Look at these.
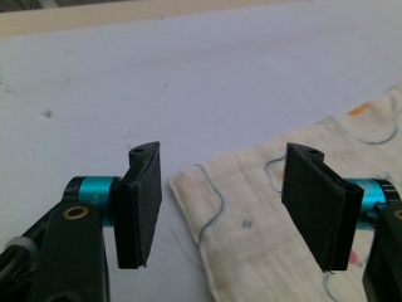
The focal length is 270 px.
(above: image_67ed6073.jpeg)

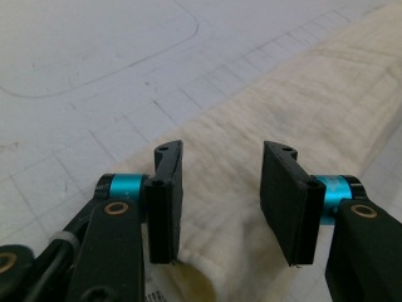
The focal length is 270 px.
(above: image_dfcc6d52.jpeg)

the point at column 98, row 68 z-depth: 16.4 centimetres
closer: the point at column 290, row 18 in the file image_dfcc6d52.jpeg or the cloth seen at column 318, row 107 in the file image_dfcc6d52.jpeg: the cloth seen at column 318, row 107 in the file image_dfcc6d52.jpeg
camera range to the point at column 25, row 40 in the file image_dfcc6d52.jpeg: 16.6 centimetres
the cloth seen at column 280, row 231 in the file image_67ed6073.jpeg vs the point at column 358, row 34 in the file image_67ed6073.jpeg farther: the point at column 358, row 34 in the file image_67ed6073.jpeg
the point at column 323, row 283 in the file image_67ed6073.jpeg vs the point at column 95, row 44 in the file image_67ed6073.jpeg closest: the point at column 323, row 283 in the file image_67ed6073.jpeg
